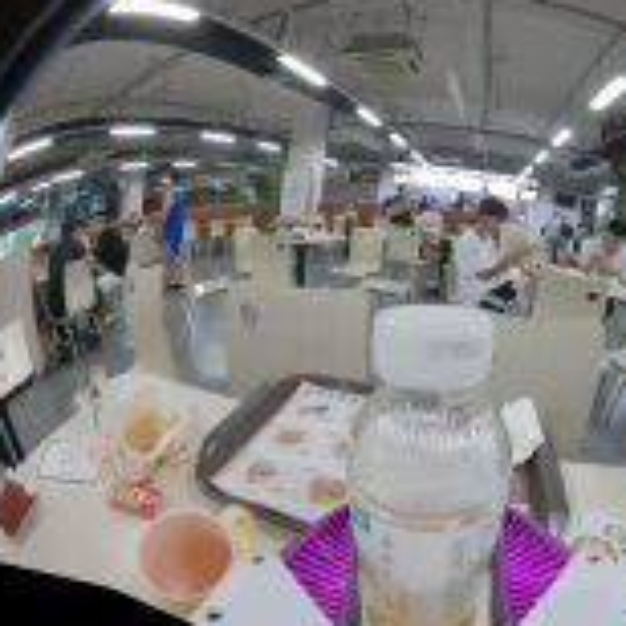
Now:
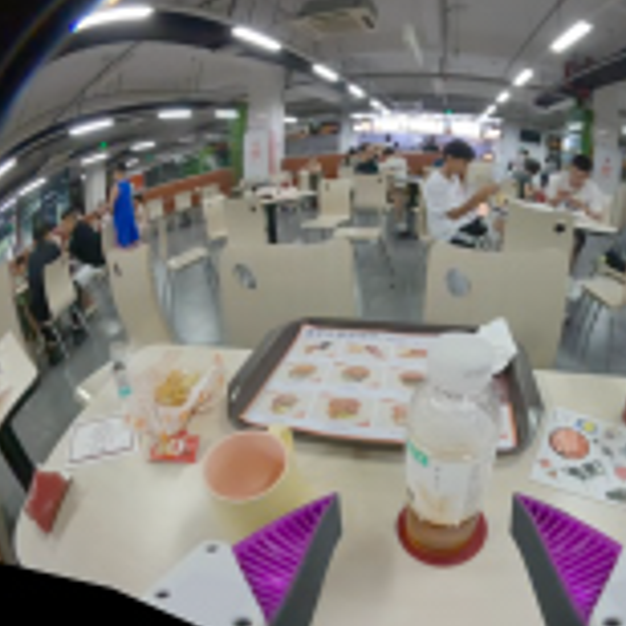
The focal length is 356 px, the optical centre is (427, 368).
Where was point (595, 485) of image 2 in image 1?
[619, 606]
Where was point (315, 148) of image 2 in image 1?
[353, 194]
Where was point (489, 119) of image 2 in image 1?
[526, 181]
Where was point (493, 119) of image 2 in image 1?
[530, 181]
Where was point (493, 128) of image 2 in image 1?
[529, 189]
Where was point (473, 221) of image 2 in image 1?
[503, 284]
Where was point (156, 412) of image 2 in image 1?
[121, 454]
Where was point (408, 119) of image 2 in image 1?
[447, 175]
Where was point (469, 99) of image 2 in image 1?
[508, 159]
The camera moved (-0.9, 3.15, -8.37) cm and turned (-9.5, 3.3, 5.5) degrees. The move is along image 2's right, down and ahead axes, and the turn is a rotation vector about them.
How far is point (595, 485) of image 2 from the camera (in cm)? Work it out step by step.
In image 1: (619, 606)
Lens distortion: too large to triangulate
Estimated depth ~ 37.6 cm
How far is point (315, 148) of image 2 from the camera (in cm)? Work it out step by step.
In image 1: (353, 194)
Lens distortion: too large to triangulate
Estimated depth ~ 640.6 cm
